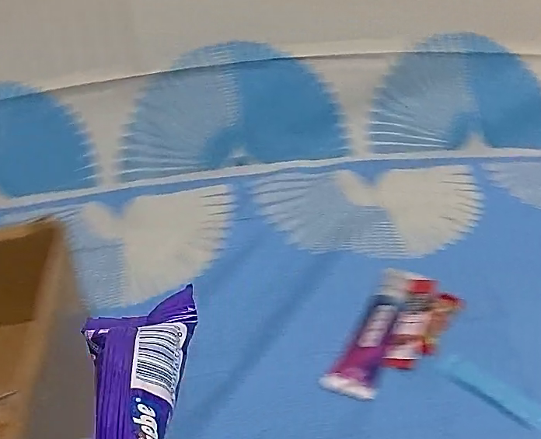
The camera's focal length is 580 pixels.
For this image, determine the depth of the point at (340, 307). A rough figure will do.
53 cm
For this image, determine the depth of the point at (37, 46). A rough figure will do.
65 cm
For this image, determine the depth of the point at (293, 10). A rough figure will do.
67 cm
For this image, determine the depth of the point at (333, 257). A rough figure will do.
59 cm
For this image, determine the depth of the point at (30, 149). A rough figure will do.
66 cm
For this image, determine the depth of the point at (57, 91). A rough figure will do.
66 cm
